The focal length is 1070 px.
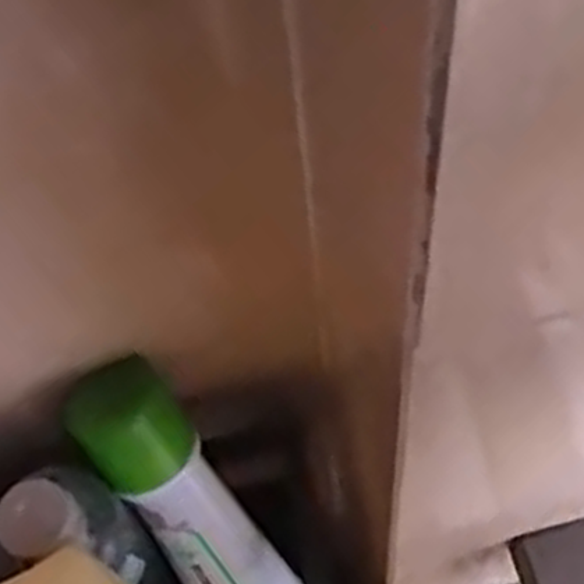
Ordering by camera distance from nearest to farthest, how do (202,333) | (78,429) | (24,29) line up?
(24,29) → (78,429) → (202,333)

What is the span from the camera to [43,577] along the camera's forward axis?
34.9cm

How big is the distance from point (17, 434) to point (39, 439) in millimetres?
11

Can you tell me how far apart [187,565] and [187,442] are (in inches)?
2.68

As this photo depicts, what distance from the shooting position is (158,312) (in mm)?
495

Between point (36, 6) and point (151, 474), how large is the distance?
0.616 feet

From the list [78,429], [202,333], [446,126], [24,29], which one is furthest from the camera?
[202,333]

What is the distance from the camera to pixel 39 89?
0.383 m

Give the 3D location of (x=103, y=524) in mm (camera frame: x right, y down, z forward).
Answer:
(-75, 92, 439)

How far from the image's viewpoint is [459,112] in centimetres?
14.0

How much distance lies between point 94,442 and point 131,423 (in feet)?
0.064

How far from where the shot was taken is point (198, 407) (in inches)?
20.14

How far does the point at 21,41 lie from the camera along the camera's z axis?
0.358 meters

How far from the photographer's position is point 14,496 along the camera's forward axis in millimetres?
407

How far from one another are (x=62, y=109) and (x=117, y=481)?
147 mm

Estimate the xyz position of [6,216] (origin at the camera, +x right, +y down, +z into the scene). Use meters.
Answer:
(-0.112, -0.030, 0.423)

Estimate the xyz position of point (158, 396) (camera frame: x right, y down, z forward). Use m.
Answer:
(-0.053, 0.041, 0.436)

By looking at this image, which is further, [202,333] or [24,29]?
[202,333]

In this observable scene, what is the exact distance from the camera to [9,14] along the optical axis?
1.132 feet

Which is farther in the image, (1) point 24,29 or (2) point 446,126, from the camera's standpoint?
(1) point 24,29

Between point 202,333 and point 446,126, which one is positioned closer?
point 446,126

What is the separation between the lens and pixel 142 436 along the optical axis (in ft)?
1.394

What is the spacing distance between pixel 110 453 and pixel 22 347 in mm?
73
